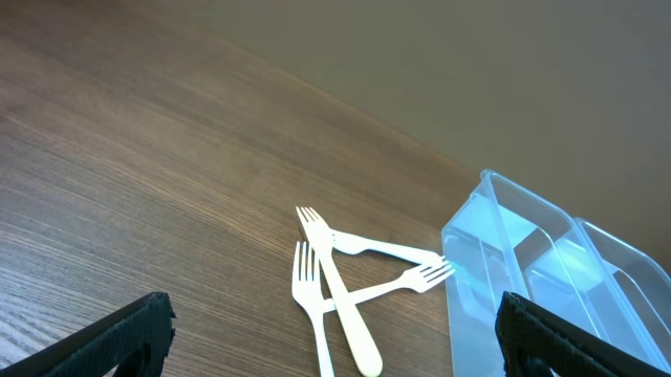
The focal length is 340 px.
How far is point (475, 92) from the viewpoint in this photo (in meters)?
0.55

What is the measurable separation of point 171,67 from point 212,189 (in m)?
0.22

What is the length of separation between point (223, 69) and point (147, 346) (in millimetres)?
489

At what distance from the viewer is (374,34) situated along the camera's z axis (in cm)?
52.1

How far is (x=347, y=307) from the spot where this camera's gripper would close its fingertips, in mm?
196

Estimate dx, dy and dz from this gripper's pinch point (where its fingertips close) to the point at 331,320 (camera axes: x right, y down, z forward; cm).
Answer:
(-0.3, 7.4, 18.3)

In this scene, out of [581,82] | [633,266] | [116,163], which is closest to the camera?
[116,163]

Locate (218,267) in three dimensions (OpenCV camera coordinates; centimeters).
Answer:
(-9.3, 6.2, 26.9)

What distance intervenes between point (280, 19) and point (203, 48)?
12.7cm

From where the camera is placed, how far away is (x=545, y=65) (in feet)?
1.66

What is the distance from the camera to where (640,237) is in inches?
25.83

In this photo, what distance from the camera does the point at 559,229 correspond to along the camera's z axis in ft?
1.33

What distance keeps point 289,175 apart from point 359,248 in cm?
11.8

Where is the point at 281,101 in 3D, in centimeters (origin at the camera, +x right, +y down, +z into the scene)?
(-8.2, -13.3, 51.1)

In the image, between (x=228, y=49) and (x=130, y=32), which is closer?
(x=130, y=32)

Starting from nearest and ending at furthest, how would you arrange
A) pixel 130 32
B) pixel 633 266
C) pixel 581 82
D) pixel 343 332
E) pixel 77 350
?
pixel 77 350 → pixel 343 332 → pixel 633 266 → pixel 130 32 → pixel 581 82

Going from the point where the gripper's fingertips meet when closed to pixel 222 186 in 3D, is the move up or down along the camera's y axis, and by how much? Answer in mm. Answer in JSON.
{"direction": "up", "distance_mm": 36}

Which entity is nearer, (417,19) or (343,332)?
(343,332)

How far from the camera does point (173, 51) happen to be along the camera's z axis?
47.8 centimetres

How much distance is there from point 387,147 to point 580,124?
1.038 ft

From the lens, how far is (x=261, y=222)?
32.2 centimetres

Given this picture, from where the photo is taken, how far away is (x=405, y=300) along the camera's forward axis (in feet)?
1.09

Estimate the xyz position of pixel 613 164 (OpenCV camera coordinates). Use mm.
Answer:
(479, -42, 580)

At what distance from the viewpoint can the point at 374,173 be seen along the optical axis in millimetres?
479

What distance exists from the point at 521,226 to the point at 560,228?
42mm

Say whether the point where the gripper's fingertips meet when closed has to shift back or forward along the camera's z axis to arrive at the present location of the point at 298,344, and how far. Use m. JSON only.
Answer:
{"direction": "forward", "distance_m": 0.157}
